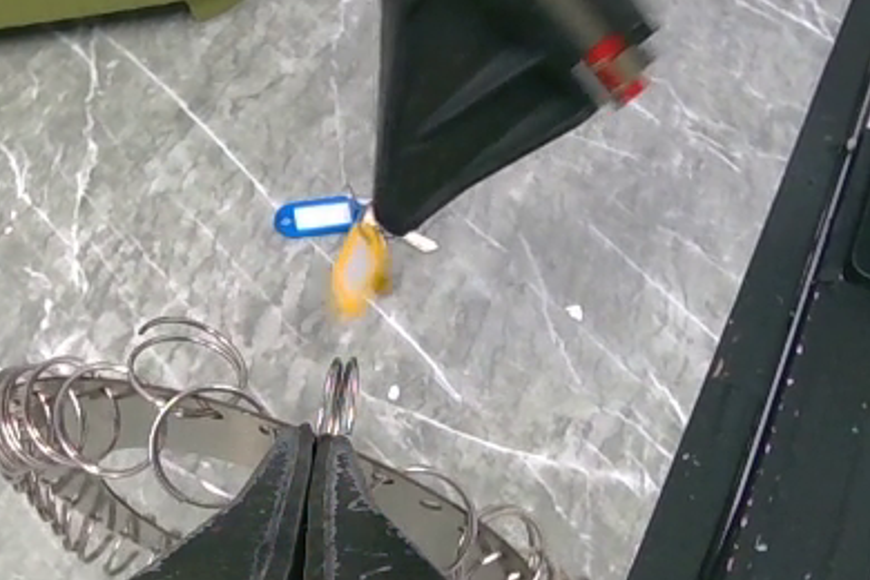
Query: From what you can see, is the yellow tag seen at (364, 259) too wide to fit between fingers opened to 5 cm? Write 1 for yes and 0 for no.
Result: 0
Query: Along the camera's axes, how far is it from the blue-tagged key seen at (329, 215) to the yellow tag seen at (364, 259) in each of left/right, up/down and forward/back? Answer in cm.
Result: 1.9 cm right / 2.6 cm down / 1.7 cm back.
